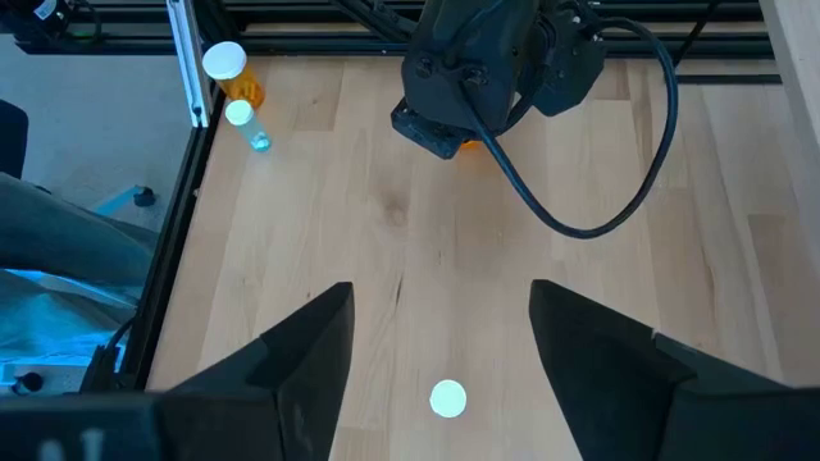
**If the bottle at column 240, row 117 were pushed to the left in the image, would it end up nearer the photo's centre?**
no

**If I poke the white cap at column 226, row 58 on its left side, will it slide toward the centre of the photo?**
yes

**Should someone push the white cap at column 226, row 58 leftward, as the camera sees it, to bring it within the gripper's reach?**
no

